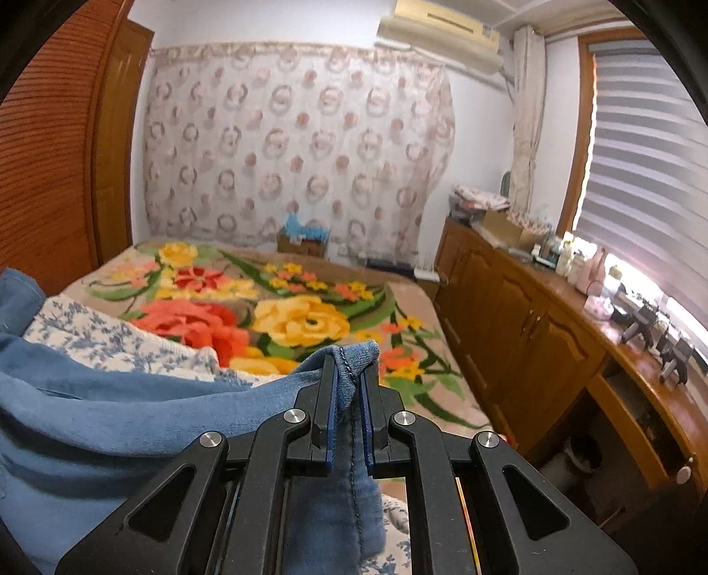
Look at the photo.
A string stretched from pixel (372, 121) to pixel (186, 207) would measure 4.8 ft.
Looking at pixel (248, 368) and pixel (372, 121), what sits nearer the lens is pixel (248, 368).
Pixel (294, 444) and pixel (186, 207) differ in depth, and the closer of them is pixel (294, 444).
